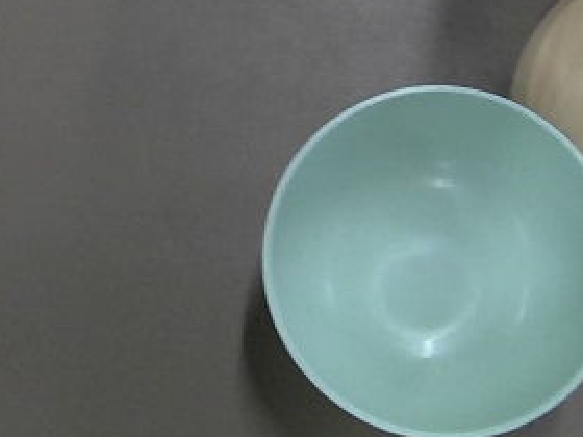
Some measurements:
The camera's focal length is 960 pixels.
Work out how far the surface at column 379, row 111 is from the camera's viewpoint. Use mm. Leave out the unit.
375
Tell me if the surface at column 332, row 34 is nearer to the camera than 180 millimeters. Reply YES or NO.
NO
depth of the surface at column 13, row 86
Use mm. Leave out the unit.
431
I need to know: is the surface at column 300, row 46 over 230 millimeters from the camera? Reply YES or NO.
YES
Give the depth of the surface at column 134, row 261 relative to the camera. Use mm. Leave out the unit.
416
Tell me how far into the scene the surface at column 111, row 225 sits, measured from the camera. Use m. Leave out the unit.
0.419
